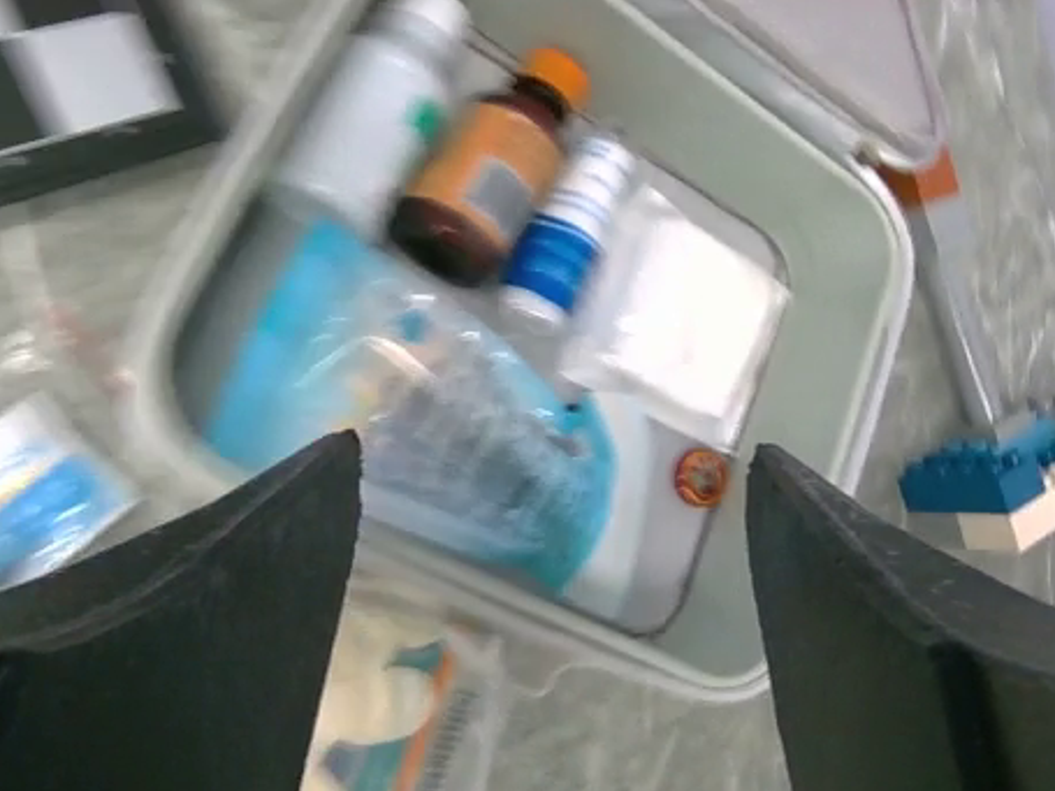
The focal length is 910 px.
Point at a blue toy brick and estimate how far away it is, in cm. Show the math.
Location: (970, 474)
Edge pixels: (903, 475), (1042, 479)
Span in pixels = sqrt((1042 - 903)**2 + (479 - 475)**2) = 139 px
Real span ~ 6.7 cm
Depth = focal length * real span / span in pixels = 910 * 6.7 / 139 = 43.9 cm
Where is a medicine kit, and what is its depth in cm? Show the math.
Location: (687, 68)
Edge pixels: (278, 69), (896, 344)
Span in pixels = sqrt((896 - 278)**2 + (344 - 69)**2) = 676 px
Real span ~ 25.6 cm
Depth = focal length * real span / span in pixels = 910 * 25.6 / 676 = 34.5 cm
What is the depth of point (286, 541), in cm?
11.4
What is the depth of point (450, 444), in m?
0.335
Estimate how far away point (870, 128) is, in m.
0.382
